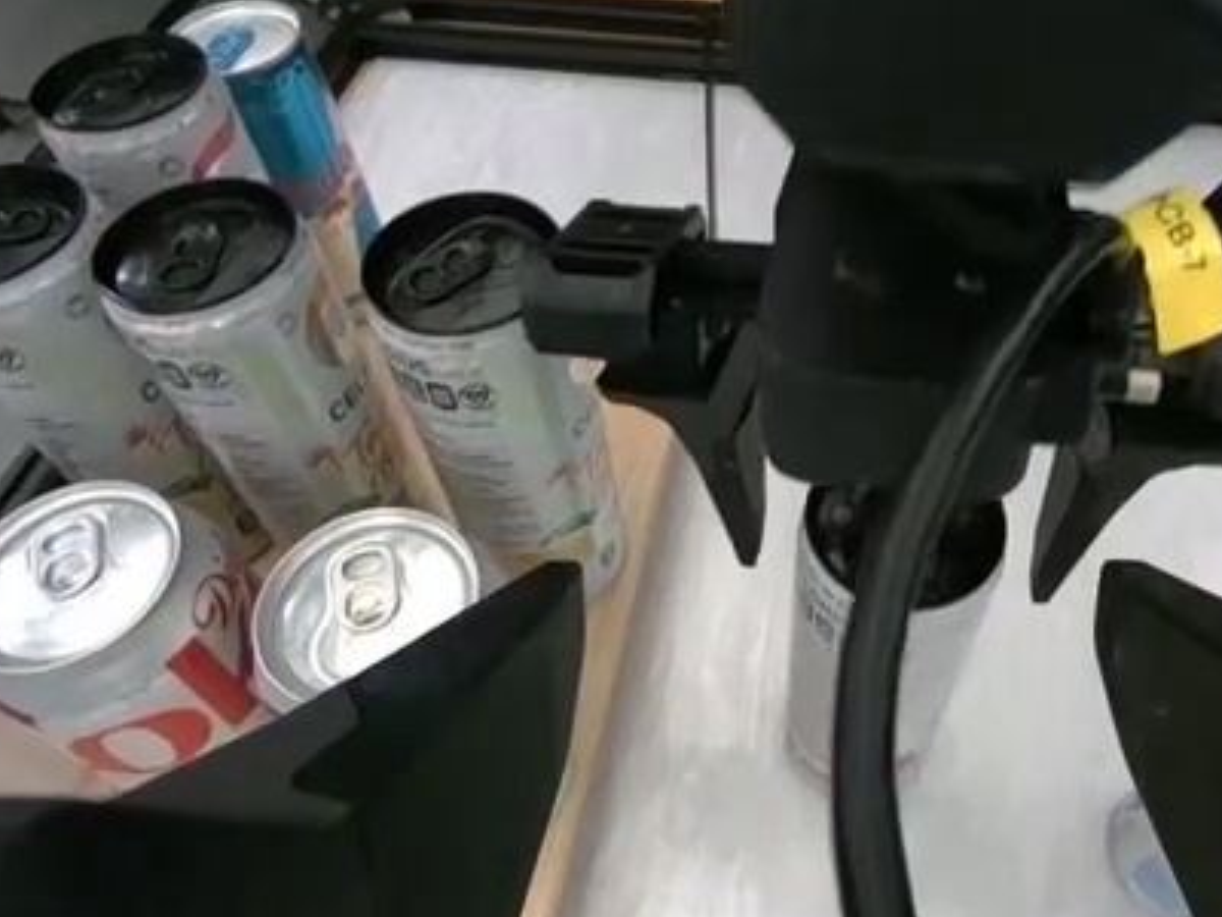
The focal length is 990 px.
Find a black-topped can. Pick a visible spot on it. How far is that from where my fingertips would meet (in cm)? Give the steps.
Where the fingertips would meet: at (834, 602), depth ≈ 11.0 cm
Black-topped can: at (221, 301), depth ≈ 25.7 cm
Ahead = object depth - fingertip depth = 25.7 - 11.0 = 14.7 cm
Right of the fingertips ≈ -14.6 cm
Down from the fingertips ≈ -5.3 cm
Distance = √(ahead² + right² + down²) = √(14.7² + (-14.6)² + (-5.3)²) = 21.4 cm
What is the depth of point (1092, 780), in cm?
37.5
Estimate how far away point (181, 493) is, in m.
0.338
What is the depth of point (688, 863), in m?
0.358
